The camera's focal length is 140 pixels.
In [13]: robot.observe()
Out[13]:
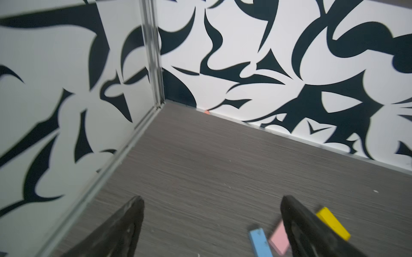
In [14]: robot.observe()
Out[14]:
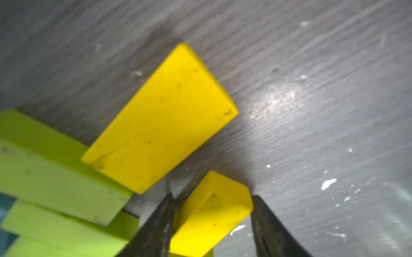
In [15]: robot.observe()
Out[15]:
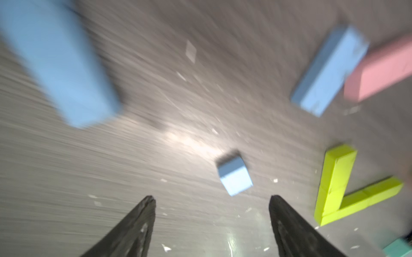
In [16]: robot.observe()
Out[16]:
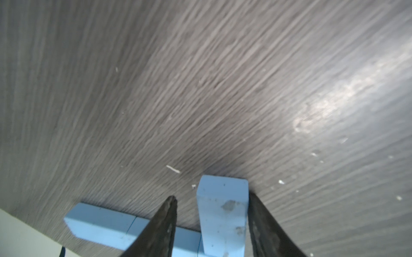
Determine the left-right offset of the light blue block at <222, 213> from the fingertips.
right 0.007 m

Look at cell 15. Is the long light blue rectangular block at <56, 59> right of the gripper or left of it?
left

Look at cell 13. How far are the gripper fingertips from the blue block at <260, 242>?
0.274 m

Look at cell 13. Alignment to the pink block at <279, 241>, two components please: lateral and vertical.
right 0.140 m and down 0.242 m

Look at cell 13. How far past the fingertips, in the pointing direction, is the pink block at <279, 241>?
0.095 m

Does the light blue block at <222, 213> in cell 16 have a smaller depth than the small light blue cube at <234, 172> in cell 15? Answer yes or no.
yes

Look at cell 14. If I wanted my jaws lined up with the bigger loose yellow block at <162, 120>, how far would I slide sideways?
left 0.017 m

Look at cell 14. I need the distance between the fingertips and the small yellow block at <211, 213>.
0.019 m

